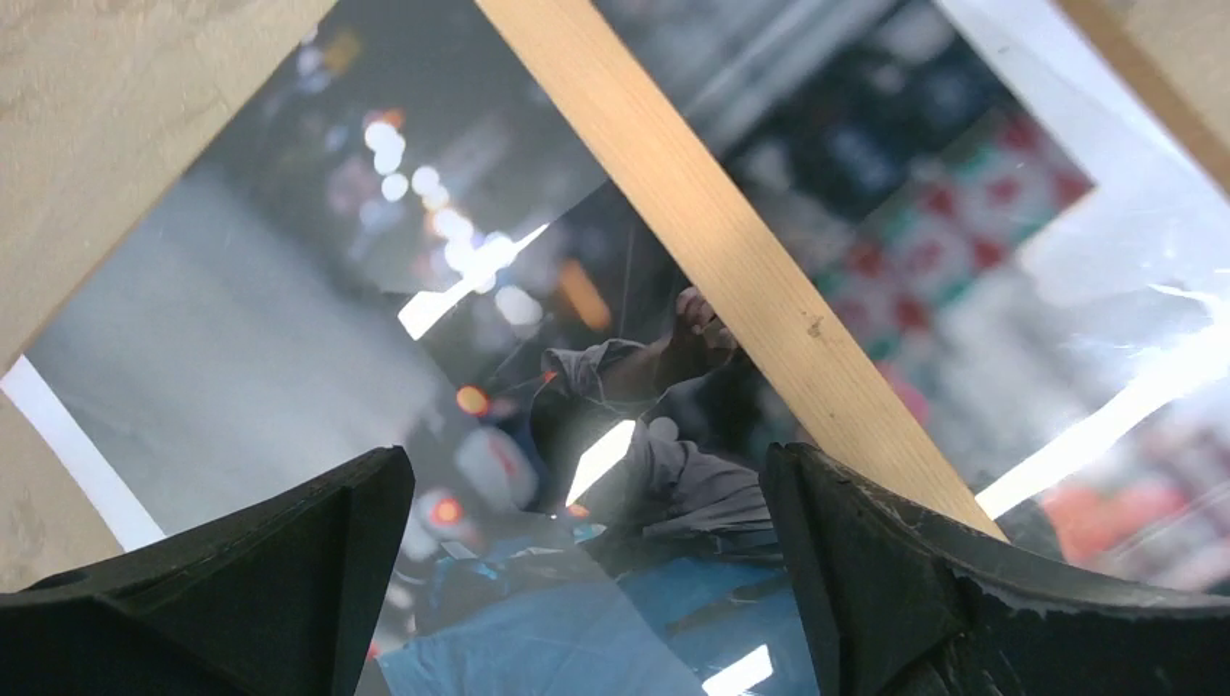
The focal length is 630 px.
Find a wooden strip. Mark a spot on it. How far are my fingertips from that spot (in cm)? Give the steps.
Where the fingertips would meet: pixel (591, 459), depth ≈ 14.8 cm
Wooden strip: pixel (680, 192), depth ≈ 13.5 cm
Ahead = object depth − fingertip depth = 13.5 − 14.8 = -1.3 cm
Right of the fingertips ≈ 2.0 cm
Down from the fingertips ≈ -6.0 cm
Total distance = √(ahead² + right² + down²) = √((-1.3)² + 2.0² + (-6.0)²) = 6.5 cm
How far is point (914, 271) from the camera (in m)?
0.150
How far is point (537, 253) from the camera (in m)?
0.168
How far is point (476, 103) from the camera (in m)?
0.167
